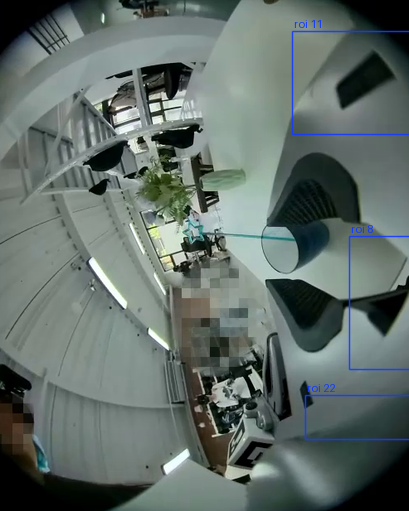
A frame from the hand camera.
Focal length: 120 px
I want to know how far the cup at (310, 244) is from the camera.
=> 14 centimetres
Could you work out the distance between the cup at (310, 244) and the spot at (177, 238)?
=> 491 centimetres
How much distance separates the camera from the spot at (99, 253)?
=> 267 centimetres
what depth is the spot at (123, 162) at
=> 120 centimetres
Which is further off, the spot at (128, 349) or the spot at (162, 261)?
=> the spot at (162, 261)
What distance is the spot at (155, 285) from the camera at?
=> 502 centimetres
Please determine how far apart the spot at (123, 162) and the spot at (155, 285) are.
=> 464 centimetres
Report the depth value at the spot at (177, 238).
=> 485 centimetres
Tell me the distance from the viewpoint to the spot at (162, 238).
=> 477 centimetres
